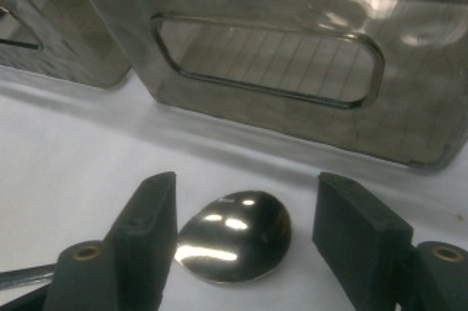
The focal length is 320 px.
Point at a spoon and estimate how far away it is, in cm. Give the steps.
Location: (234, 239)
Opposite edges: (232, 194), (232, 282)
Size in pixels = 282 − 194 = 88 px
Physical size ≈ 3.5 cm
Distance = focal length × physical size ÷ size in pixels = 320 × 3.5 ÷ 88 = 12.7 cm
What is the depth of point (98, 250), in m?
0.065
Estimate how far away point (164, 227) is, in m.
0.084
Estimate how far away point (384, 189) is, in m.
0.128
